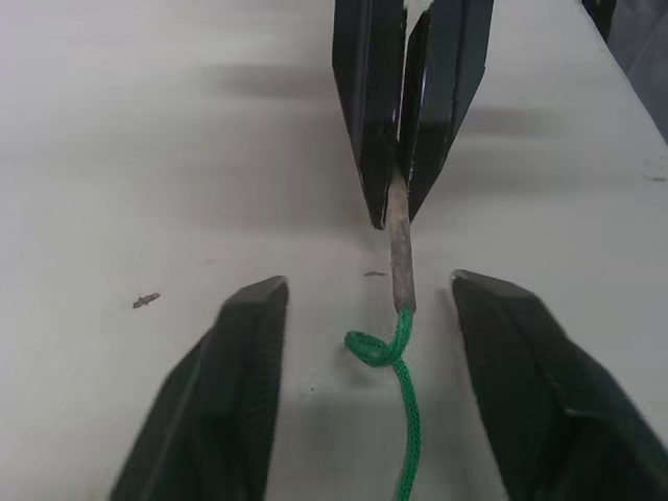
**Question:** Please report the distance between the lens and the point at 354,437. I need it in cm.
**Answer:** 8.8

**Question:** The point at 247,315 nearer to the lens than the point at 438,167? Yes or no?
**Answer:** Yes.

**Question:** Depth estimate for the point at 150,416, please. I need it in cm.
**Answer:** 6.2

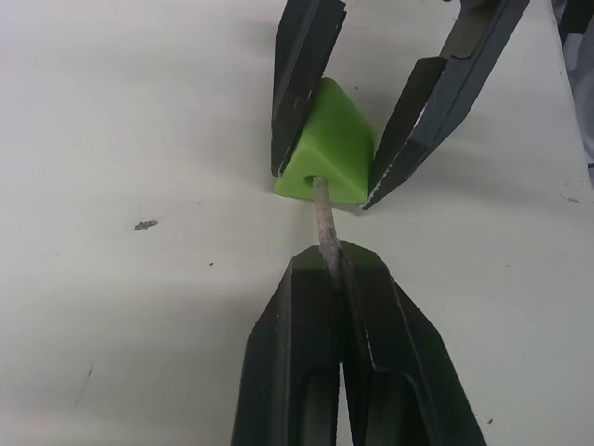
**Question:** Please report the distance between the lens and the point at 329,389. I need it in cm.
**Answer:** 6.0

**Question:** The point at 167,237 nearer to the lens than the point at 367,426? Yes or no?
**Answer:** No.

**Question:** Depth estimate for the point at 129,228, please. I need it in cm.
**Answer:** 11.4

